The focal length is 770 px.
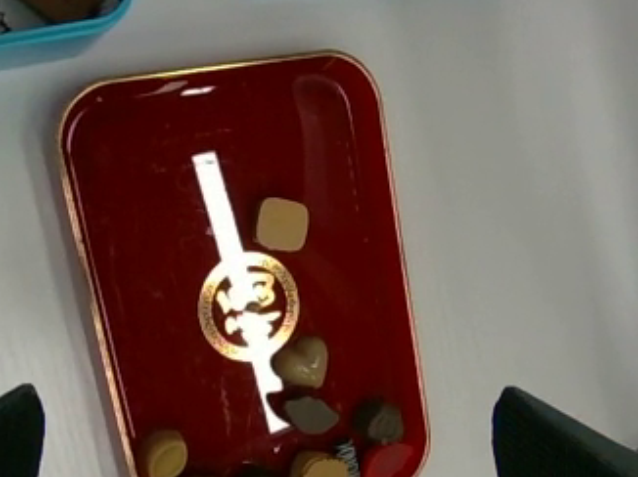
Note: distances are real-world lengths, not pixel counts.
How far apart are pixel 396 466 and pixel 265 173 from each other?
0.591 feet

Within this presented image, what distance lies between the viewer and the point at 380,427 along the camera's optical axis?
0.419 meters

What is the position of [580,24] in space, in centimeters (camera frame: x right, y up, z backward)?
(16.2, 13.2, -49.9)

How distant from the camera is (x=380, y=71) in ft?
1.410

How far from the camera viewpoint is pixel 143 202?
36.7cm

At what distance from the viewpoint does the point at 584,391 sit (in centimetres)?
51.5

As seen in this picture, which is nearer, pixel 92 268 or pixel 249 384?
pixel 92 268

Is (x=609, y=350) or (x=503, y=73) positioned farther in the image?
(x=609, y=350)

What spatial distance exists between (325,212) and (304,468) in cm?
13.6

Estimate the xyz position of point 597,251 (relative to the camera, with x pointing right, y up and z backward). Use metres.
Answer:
(0.183, -0.009, -0.515)

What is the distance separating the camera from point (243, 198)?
39.2cm

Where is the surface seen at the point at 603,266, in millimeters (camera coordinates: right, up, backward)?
(189, -20, -518)

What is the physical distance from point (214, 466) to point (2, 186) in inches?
6.79

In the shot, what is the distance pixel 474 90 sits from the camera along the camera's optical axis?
18.16 inches

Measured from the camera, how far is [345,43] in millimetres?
419

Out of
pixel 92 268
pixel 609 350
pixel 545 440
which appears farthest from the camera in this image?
pixel 609 350

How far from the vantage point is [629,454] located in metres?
0.106

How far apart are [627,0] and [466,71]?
0.460 feet

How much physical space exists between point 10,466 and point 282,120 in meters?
0.299

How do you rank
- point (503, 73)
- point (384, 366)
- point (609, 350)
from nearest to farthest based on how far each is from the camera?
point (384, 366) < point (503, 73) < point (609, 350)

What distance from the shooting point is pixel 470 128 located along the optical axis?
46.1 cm

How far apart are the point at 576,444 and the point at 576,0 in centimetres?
44.3
